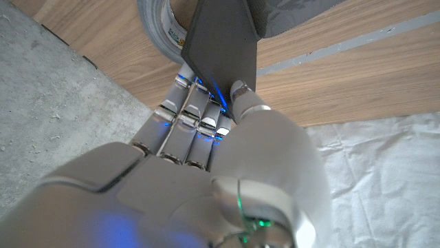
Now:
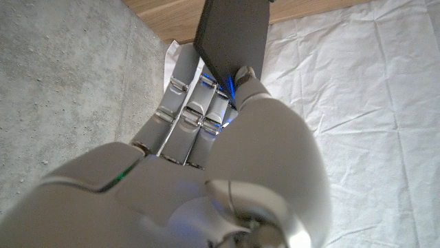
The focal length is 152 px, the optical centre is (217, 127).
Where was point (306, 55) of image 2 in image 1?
[363, 172]
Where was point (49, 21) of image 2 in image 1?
[70, 149]
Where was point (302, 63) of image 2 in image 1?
[360, 183]
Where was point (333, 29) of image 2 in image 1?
[393, 141]
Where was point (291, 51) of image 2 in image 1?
[339, 164]
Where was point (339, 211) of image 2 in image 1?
out of view
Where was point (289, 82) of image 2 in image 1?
[345, 208]
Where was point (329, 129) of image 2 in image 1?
out of view
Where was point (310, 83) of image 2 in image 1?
[381, 215]
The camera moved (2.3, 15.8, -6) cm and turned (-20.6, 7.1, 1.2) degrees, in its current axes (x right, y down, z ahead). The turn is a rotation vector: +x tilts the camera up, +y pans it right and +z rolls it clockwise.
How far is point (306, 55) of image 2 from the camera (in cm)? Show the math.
Match in image 1: (363, 172)
Lens distortion: small, but non-square pixels can throw off triangulation
Depth by eye ≈ 47.4 cm
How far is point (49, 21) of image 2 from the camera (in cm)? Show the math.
Match in image 1: (70, 149)
Lens distortion: small, but non-square pixels can throw off triangulation
Depth by eye ≈ 33.9 cm
